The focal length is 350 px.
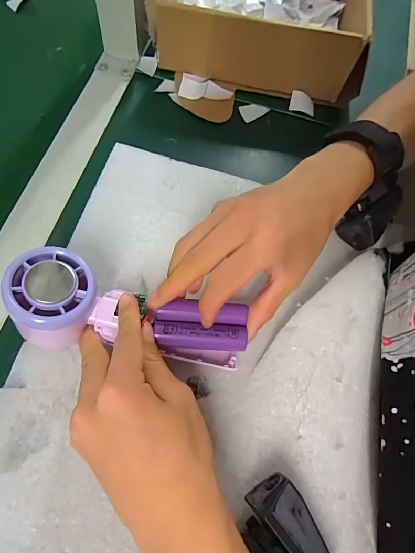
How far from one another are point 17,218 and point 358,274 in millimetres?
293

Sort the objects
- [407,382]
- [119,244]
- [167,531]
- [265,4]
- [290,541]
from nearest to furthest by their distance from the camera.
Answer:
[167,531]
[290,541]
[407,382]
[119,244]
[265,4]

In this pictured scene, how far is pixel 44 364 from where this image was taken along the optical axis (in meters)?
0.250

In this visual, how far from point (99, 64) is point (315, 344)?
14.35 inches

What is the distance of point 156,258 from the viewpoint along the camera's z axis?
11.62 inches

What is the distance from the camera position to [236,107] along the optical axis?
14.97 inches

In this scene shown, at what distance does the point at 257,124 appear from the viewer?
37.5 centimetres

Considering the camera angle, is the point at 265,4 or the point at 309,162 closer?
the point at 309,162

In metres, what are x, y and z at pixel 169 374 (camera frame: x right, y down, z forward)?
(-0.024, 0.060, 0.213)

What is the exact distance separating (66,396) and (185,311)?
0.345 feet

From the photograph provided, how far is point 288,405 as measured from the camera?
25.3 cm

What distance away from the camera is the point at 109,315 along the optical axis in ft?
0.801

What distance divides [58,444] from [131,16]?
1.296 feet

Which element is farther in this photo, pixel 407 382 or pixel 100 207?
pixel 100 207

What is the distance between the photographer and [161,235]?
0.996ft

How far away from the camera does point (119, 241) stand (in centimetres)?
29.6

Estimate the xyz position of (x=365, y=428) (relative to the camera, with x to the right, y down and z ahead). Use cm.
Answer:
(11.4, 11.0, 25.2)

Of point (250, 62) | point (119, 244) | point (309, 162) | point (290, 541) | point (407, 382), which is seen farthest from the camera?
point (250, 62)

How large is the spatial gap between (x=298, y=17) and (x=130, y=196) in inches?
12.38

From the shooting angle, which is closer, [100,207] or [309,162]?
[309,162]

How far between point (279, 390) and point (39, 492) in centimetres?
17.6

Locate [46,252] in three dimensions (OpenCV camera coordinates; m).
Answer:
(-0.107, -0.016, 0.229)

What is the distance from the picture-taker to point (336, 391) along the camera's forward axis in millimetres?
255
